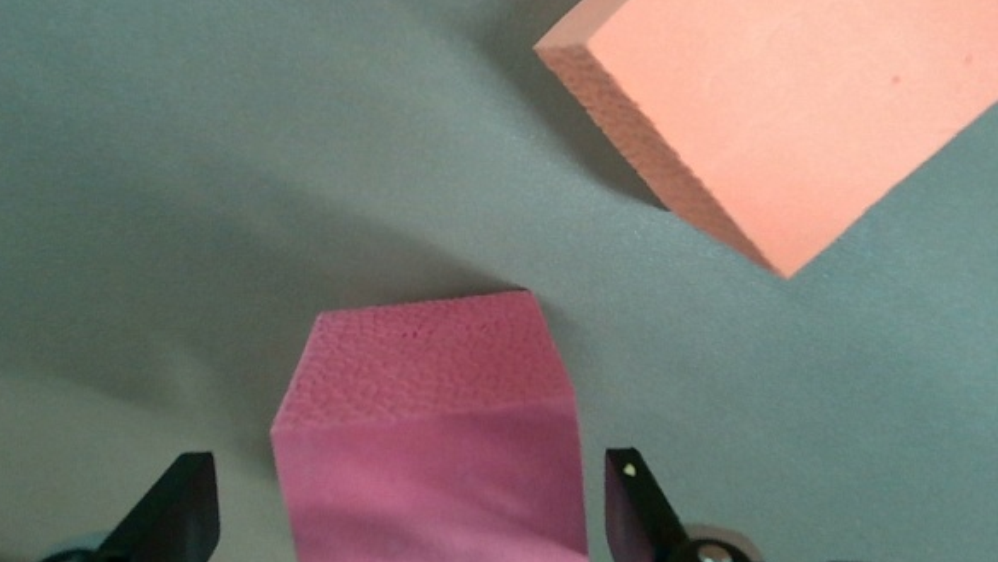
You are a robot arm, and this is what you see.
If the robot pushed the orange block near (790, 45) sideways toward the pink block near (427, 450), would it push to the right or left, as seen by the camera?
left

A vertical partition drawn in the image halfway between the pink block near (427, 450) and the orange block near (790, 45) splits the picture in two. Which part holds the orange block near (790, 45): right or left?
right

